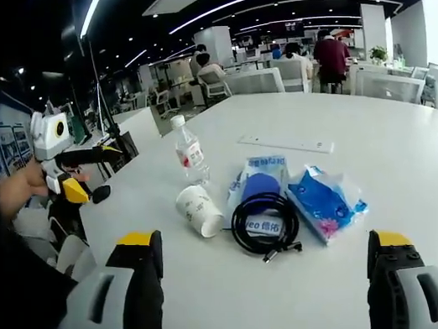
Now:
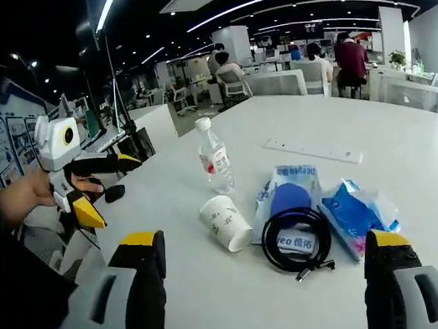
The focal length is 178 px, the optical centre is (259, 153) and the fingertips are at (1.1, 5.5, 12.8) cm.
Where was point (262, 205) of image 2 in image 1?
[234, 194]
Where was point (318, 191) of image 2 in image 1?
[286, 179]
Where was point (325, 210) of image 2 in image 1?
[292, 195]
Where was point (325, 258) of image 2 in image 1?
[292, 240]
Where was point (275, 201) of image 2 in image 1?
[246, 190]
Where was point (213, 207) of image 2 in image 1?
[187, 196]
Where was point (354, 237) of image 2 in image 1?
[319, 219]
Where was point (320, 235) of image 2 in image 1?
[287, 218]
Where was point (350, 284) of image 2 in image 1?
[318, 266]
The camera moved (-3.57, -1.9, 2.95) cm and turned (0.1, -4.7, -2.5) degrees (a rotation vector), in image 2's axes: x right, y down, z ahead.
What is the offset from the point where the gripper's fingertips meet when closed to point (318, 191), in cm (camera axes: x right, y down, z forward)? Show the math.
Match in image 1: (286, 179)
Lens distortion: too large to triangulate
Estimated depth ≈ 35.9 cm
Right of the camera ≈ 12.5 cm
Down from the camera ≈ 8.3 cm
From the fingertips = (right, down, depth) − fingertips = (12.5, 8.3, 35.9) − (1.1, 5.5, 12.8) = (11.4, 2.8, 23.1) cm
Between the fingers? no
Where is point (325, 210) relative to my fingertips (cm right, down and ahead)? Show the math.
Match in image 1: (292, 195)
Lens distortion: too large to triangulate
Estimated depth ≈ 29.9 cm
Right of the camera ≈ 12.2 cm
Down from the camera ≈ 10.5 cm
From the fingertips = (right, down, depth) − fingertips = (12.2, 10.5, 29.9) − (1.1, 5.5, 12.8) = (11.1, 5.0, 17.1) cm
Between the fingers? no
